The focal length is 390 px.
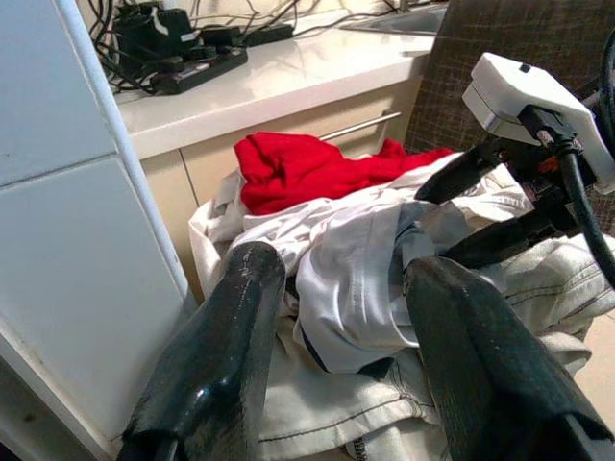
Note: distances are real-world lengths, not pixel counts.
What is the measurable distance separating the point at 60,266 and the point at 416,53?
23.42 inches

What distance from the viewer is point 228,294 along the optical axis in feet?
0.24

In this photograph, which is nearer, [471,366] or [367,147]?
[471,366]

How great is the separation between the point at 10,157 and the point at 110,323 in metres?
0.14

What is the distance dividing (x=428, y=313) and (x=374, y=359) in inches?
5.56

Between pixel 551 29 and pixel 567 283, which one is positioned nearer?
pixel 567 283

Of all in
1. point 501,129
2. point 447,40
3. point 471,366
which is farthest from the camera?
point 447,40

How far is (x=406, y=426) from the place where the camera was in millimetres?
236

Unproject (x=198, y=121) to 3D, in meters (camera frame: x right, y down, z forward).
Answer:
(-0.145, -0.139, 0.503)

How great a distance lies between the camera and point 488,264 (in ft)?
0.75

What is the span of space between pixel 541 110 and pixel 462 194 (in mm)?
122

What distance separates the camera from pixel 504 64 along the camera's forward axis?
191mm

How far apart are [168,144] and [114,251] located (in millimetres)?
245

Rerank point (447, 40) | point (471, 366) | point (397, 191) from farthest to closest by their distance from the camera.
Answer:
point (447, 40), point (397, 191), point (471, 366)

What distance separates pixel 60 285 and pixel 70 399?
110 mm

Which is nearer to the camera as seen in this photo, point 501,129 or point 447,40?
point 501,129

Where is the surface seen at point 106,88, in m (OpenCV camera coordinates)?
(-0.129, -0.089, 0.245)

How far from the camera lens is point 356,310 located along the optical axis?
0.685 feet

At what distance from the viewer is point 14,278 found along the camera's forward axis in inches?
10.20

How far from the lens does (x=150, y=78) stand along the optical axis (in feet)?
2.13

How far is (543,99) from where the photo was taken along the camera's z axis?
0.17 meters

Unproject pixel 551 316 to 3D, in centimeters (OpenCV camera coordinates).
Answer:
(15.7, 5.7, 25.5)

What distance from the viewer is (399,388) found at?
0.745 ft
